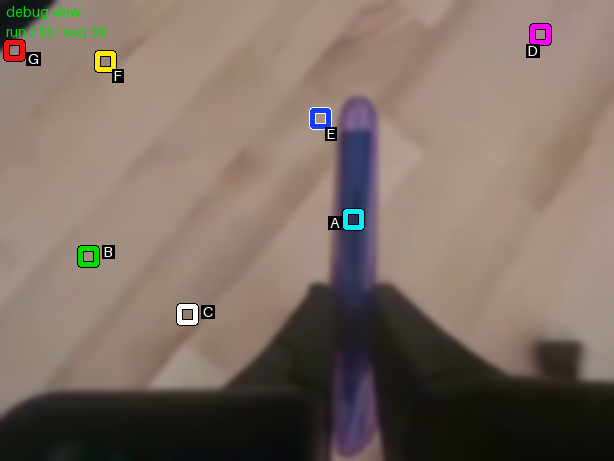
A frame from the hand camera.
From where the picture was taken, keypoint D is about 31 cm away.
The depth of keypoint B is 24 cm.
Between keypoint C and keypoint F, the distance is 16 cm.
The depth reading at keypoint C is 24 cm.
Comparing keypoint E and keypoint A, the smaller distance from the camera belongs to keypoint A.
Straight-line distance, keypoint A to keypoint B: 20 cm.
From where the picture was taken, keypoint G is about 25 cm away.
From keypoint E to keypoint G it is 19 cm.
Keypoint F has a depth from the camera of 26 cm.
